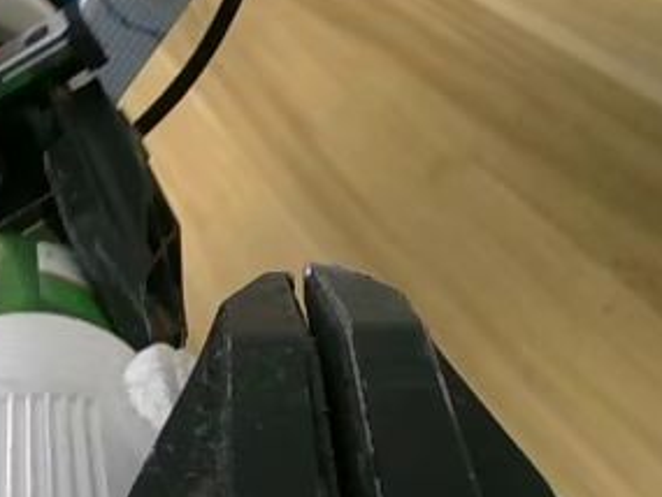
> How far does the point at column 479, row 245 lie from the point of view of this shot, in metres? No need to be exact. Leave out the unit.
0.37
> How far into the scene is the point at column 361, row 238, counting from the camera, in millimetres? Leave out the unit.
427
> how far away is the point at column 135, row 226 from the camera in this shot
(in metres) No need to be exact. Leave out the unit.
0.15
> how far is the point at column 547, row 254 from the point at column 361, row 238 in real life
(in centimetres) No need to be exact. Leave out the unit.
10
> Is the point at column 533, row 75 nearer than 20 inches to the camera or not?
yes
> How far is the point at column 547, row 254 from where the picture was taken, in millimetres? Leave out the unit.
349
